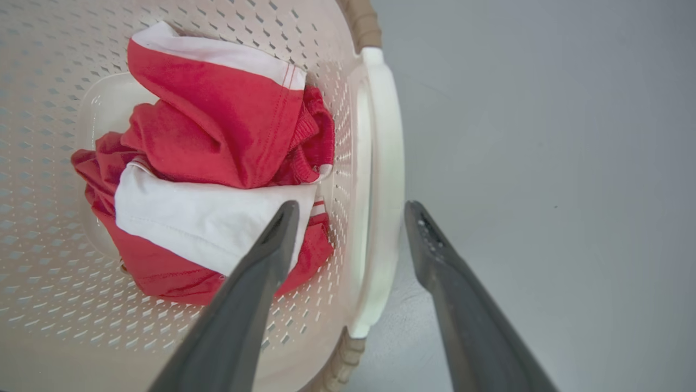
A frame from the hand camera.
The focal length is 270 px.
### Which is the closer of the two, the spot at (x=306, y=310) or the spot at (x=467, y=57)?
the spot at (x=306, y=310)

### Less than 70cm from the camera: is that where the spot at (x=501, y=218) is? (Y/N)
Y

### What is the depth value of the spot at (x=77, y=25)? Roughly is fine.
19cm

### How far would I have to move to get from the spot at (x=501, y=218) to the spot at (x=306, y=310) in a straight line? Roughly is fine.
21cm

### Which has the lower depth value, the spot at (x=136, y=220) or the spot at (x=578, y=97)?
the spot at (x=136, y=220)

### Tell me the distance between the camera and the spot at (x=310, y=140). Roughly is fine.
24cm

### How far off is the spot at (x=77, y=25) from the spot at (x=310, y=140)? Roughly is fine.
19cm

